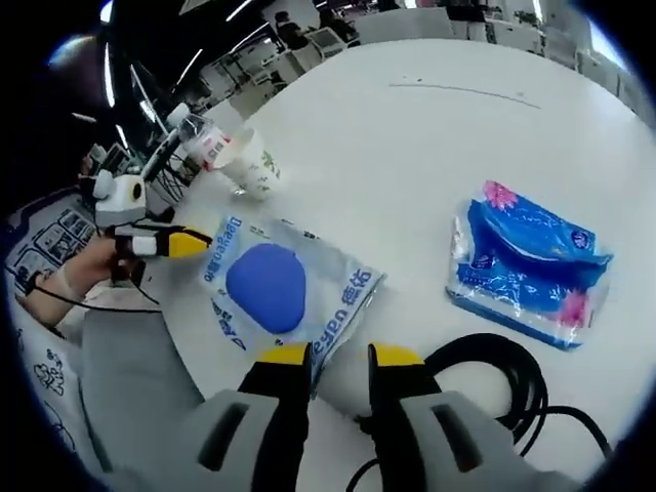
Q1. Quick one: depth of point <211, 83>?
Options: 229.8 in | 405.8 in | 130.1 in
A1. 130.1 in

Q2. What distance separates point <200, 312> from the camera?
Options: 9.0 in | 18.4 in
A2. 9.0 in

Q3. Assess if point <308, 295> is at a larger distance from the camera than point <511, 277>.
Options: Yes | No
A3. Yes

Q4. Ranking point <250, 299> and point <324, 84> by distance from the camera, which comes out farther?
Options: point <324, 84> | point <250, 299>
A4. point <324, 84>

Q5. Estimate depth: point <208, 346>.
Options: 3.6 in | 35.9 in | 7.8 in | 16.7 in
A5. 7.8 in

